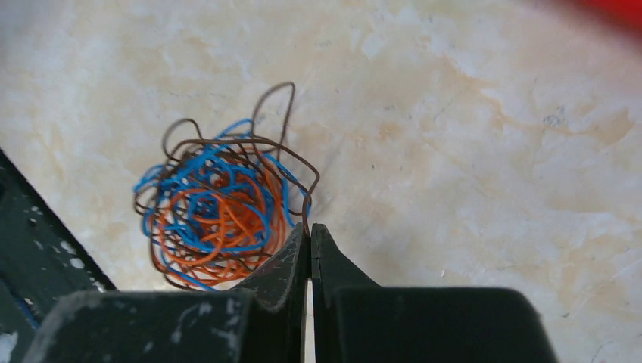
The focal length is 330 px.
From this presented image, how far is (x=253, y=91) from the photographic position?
8.74 inches

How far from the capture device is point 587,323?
0.532 ft

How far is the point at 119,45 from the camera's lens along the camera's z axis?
0.845ft

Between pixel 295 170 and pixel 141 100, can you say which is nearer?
pixel 295 170

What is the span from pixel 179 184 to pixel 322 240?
3.74 inches

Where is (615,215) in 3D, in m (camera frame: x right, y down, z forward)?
(0.148, 0.016, 0.162)

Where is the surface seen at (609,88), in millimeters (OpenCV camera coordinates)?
(149, -49, 167)

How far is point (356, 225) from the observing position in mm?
197

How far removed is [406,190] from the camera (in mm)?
191

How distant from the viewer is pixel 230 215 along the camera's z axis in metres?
0.167

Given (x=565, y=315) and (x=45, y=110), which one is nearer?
(x=565, y=315)

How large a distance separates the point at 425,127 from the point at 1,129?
14.06 inches

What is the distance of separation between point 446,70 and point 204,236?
162mm

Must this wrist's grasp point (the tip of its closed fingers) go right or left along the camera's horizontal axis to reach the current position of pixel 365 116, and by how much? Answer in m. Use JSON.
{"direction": "right", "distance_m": 0.031}

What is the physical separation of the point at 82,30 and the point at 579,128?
14.26 inches

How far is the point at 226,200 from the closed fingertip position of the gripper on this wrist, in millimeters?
50

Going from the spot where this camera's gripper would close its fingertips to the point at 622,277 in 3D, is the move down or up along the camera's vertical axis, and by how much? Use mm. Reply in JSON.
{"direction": "down", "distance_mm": 26}

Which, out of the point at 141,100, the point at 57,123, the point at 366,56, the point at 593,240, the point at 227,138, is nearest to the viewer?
the point at 593,240

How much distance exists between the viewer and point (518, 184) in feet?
0.575

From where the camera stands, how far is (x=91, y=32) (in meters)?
0.266

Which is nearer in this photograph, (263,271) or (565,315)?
(263,271)

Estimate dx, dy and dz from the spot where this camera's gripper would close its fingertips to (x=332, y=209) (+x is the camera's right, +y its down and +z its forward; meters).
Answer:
(0.011, -0.005, 0.053)

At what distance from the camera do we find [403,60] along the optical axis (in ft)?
0.644

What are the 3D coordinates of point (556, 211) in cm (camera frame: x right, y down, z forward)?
(12.3, 1.4, 16.9)

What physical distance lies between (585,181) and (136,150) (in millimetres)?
288

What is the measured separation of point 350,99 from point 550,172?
0.117 meters

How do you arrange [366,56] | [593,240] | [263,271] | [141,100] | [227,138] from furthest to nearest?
1. [141,100]
2. [227,138]
3. [366,56]
4. [593,240]
5. [263,271]
